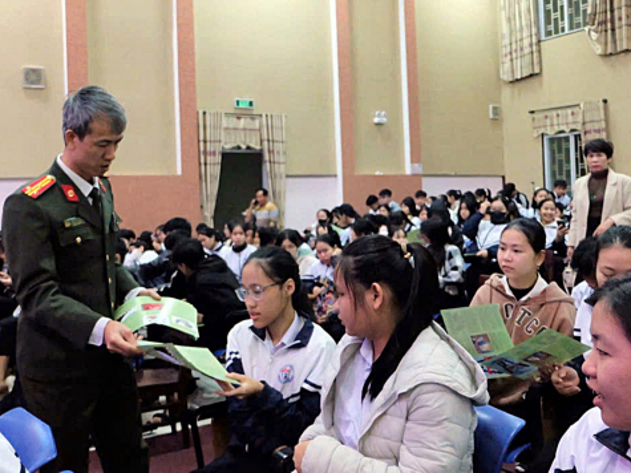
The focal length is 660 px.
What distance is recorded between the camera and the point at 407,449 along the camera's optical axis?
152 centimetres

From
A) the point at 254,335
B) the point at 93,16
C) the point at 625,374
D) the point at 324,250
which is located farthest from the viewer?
the point at 93,16

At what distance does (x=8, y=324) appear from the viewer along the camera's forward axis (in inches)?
184

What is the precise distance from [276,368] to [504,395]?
2.61 feet

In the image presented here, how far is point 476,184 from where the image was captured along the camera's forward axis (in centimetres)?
1412

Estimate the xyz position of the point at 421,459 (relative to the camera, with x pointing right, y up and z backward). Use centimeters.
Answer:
(24, -50, -150)

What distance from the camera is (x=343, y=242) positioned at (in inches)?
321

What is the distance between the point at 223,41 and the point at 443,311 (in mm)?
9937

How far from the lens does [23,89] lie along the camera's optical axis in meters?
9.46

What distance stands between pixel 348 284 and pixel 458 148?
12.6 m

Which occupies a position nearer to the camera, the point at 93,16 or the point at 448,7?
the point at 93,16

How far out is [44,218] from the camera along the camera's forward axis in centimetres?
183

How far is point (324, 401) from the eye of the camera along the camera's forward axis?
5.76ft

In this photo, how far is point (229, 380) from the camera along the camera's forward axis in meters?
1.88

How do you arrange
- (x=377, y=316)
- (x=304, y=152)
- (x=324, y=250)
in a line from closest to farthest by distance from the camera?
1. (x=377, y=316)
2. (x=324, y=250)
3. (x=304, y=152)

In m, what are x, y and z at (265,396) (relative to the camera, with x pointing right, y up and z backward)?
(-0.16, -0.50, -2.06)

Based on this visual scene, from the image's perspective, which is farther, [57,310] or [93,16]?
[93,16]

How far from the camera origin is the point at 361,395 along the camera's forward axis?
1710 mm

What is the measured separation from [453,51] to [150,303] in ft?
41.8

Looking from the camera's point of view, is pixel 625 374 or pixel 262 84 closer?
pixel 625 374

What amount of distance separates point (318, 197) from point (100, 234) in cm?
1024

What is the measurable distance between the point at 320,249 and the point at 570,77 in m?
9.02

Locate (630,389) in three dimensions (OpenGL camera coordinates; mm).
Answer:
(544, -266, -1168)
